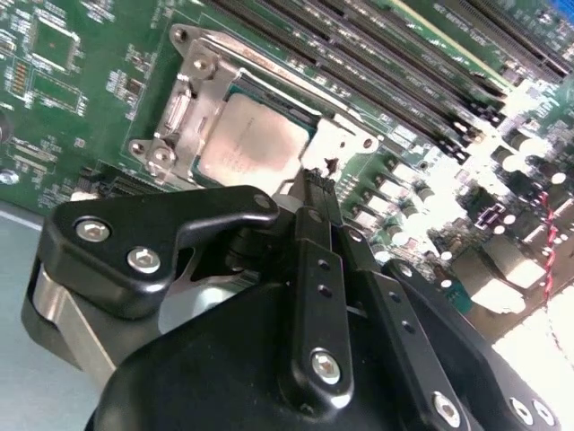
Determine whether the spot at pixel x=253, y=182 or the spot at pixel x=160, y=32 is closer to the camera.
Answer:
Depth-wise, of the spot at pixel x=253, y=182 and the spot at pixel x=160, y=32, the nearer is the spot at pixel x=160, y=32.
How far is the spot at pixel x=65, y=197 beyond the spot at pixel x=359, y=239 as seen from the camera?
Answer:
Along the optical axis, the spot at pixel x=65, y=197 is offset behind the spot at pixel x=359, y=239 by 0.056 m.
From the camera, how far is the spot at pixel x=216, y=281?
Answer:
The depth of the spot at pixel x=216, y=281 is 0.107 m.
